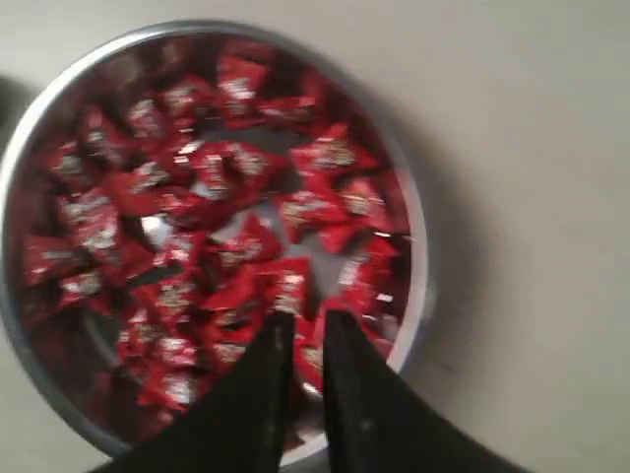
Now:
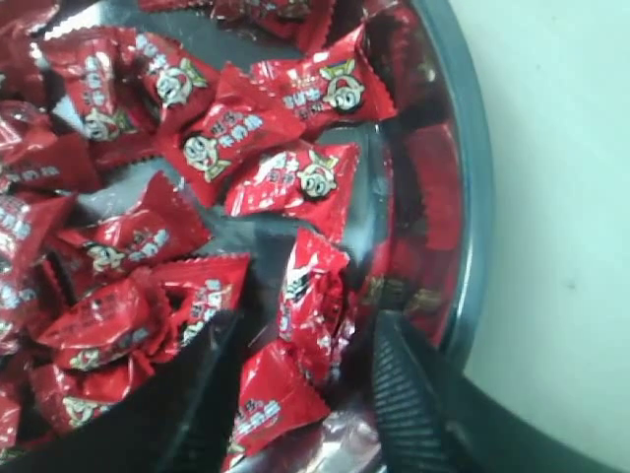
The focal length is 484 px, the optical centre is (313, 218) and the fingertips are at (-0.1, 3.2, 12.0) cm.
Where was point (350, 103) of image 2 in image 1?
[349, 162]
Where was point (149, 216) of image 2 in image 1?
[248, 237]
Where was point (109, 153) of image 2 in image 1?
[224, 207]
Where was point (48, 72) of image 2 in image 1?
[188, 169]
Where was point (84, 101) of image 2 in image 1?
[208, 180]
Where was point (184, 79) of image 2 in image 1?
[258, 162]
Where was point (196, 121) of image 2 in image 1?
[267, 184]
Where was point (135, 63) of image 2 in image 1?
[232, 158]
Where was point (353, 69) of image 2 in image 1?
[346, 144]
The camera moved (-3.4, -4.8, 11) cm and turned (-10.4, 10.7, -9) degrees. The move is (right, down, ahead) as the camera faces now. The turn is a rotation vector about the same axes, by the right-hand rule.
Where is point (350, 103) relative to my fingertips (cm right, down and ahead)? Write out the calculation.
Same point in image 1: (349, 162)
Lens distortion: small
With the camera's turn undone = (349, 162) rotated by (10.4, -10.7, 9) degrees = (274, 69)
Shift in x = 274 - 350 = -76 px
Pixels from centre = 274 - 313 = -39 px
Depth = (focal length · move right - pixels from centre · move ahead) / shift = (484 · (-3.4) - (-39) · 11) / (-76) = (-1645.6 - (-429)) / (-76) = -1216.6 / (-76) = 16.0 cm
Right of the camera = (x - centre x) · depth / focal length = (350 - 313) · 16.0 / 484 = 1.2 cm
Down from the camera = (y - centre y) · depth / focal length = (103 - 218) · 16.0 / 484 = -3.8 cm
Offset = (right, down, depth) - fingertips = (1.2, -3.8, 16.0) - (-0.1, 3.2, 12.0) = (1.3, -7.0, 4.0) cm
Between the fingers? no
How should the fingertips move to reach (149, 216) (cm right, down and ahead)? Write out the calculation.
Same point in image 1: (248, 237)
Lens distortion: small
With the camera's turn undone = (248, 237) rotated by (10.4, -10.7, 9) degrees = (156, 129)
Shift in y = 129 - 216 = -87 px
Pixels from centre = 129 - 218 = -89 px
Depth = (focal length · move down - pixels from centre · move ahead) / shift = (484 · (-4.8) - (-89) · 11) / (-87) = (-2323.2 - (-979)) / (-87) = -1344.2 / (-87) = 15.5 cm
Right of the camera = (x - centre x) · depth / focal length = (149 - 313) · 15.5 / 484 = -5.3 cm
Down from the camera = (y - centre y) · depth / focal length = (216 - 218) · 15.5 / 484 = -0.1 cm
Offset = (right, down, depth) - fingertips = (-5.3, -0.1, 15.5) - (-0.1, 3.2, 12.0) = (-5.2, -3.3, 3.5) cm
Between the fingers? no
